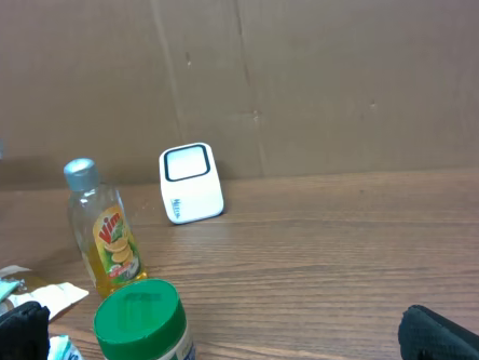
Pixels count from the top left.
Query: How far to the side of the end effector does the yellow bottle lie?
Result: Probably 0.138 meters to the left.
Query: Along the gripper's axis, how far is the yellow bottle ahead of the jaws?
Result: Around 0.245 meters to go.
